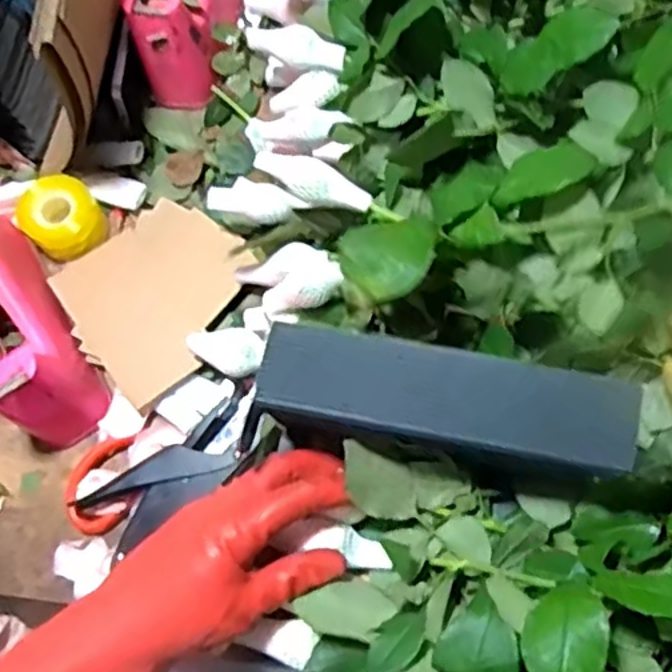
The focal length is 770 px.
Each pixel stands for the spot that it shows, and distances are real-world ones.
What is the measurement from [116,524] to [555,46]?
0.475 meters

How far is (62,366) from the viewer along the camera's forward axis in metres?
0.593

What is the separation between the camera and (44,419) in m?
0.613

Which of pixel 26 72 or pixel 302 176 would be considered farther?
pixel 26 72

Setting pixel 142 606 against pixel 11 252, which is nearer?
pixel 142 606

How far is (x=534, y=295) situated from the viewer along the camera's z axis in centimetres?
50.1

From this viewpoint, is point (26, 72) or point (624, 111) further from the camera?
point (26, 72)

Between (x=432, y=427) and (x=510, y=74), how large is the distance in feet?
0.872

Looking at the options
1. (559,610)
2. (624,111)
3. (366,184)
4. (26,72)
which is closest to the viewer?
(559,610)

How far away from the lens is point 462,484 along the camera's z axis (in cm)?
48.0

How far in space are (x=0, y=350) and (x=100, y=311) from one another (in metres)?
0.079

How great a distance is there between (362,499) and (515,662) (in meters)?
0.127

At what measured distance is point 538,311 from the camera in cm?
50.6

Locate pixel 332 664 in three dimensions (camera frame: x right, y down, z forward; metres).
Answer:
(0.000, 0.191, 0.453)

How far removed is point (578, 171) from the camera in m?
0.480

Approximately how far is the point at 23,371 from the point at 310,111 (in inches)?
11.19

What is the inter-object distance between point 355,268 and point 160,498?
0.249 m

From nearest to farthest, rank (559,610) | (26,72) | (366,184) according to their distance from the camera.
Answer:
(559,610) < (366,184) < (26,72)

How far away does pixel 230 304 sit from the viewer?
2.113ft

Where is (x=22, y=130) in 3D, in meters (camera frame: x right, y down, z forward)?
(-0.265, -0.176, 0.684)

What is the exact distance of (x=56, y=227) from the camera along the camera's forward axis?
0.655 metres

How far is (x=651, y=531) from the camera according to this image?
446 mm

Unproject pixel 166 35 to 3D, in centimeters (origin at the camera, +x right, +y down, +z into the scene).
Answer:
(-13.7, -24.7, 64.7)
